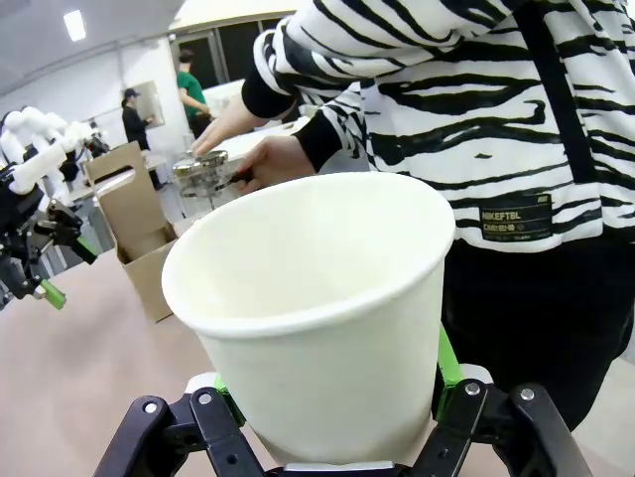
Question: Could you check which is nearer to the camera, point (221, 25) or point (158, 259)?
Answer: Between point (221, 25) and point (158, 259), the one more in the foreground is point (158, 259).

Question: Point (94, 284) vs point (40, 46), which is nearer the lens?
Answer: Between point (94, 284) and point (40, 46), the one more in the foreground is point (94, 284).

Question: Depth estimate for point (228, 89), please.
Answer: The distance from the camera to point (228, 89) comes out to 4.50 m.

Question: distance from camera to point (94, 101)?
Answer: In this image, the depth of point (94, 101) is roughly 4.78 m.

Question: Check whether the distance from the camera to point (109, 82) is below 4 m. Answer yes or no.
Answer: No

Question: So how far is point (221, 25) from point (109, 82)?
Answer: As the crow flies, point (221, 25) to point (109, 82) is 2.20 m.

